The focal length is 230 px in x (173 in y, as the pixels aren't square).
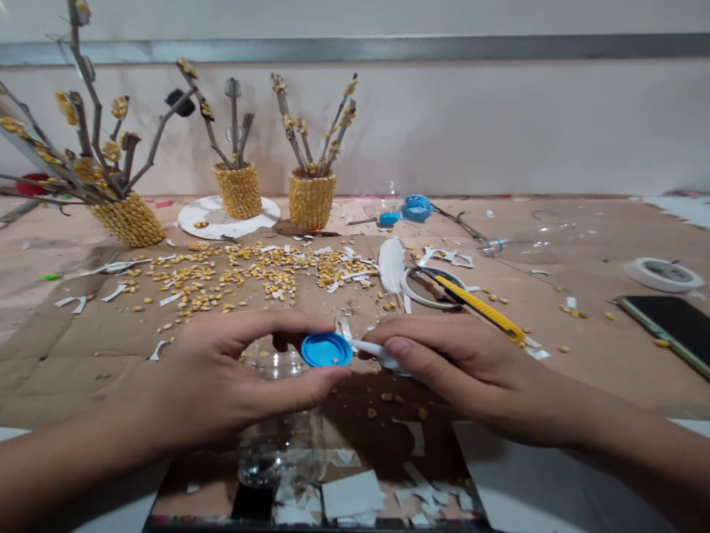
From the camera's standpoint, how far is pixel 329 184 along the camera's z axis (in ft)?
1.189

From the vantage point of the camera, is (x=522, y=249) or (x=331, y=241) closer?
(x=331, y=241)

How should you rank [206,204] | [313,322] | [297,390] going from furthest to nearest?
[206,204], [313,322], [297,390]

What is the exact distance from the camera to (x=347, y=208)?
51.7 centimetres

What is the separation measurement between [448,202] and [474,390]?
55.2cm

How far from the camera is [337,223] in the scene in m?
0.465

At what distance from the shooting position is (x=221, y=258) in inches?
13.26

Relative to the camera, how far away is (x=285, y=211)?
0.475m

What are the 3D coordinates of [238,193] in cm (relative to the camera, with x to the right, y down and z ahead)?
(-20.3, -17.3, 37.7)

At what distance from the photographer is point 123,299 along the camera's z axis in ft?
0.822

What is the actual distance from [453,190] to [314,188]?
394 millimetres

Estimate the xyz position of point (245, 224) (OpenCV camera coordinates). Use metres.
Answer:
(-0.208, -0.108, 0.414)

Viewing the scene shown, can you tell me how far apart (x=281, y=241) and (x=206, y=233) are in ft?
0.480

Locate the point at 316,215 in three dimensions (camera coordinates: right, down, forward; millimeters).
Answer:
(-69, -118, 405)

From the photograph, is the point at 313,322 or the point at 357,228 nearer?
the point at 313,322

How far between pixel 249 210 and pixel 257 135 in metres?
0.197

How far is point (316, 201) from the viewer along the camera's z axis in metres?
0.379

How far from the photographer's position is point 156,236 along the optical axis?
0.334 m

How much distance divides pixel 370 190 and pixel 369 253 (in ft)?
0.840

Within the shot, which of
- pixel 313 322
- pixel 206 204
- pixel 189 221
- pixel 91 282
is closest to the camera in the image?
pixel 313 322

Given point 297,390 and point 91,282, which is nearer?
point 297,390

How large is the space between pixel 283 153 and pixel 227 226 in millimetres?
235

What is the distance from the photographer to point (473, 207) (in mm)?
601
